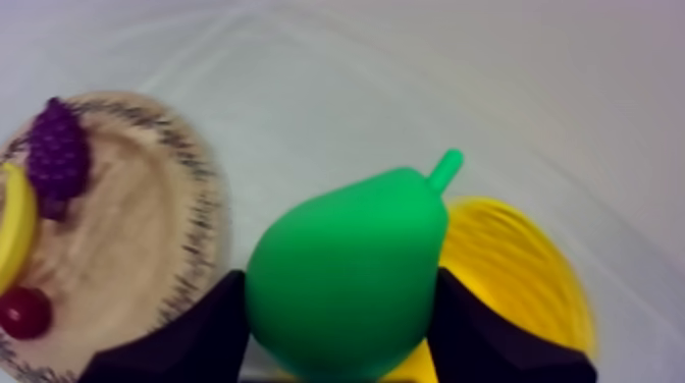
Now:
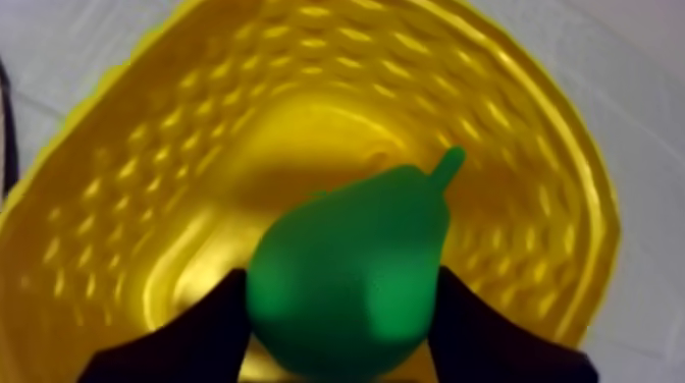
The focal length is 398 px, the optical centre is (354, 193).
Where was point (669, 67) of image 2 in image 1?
[663, 250]
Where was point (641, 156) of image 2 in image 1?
[629, 314]
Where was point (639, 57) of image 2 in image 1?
[642, 243]
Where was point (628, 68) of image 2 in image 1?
[632, 252]
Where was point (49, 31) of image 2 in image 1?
[255, 151]
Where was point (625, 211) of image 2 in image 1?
[610, 349]
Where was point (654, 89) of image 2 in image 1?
[648, 266]
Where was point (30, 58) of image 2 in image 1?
[238, 168]
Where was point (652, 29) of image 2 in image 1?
[657, 220]
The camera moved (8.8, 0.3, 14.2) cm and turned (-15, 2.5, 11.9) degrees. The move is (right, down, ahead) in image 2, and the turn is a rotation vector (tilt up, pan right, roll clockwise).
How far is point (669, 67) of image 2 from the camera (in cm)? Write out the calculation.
In image 1: (663, 250)
Lens distortion: too large to triangulate
Estimated depth ≈ 28.2 cm
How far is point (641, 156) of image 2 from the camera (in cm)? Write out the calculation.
In image 1: (629, 314)
Lens distortion: too large to triangulate
Estimated depth ≈ 25.4 cm
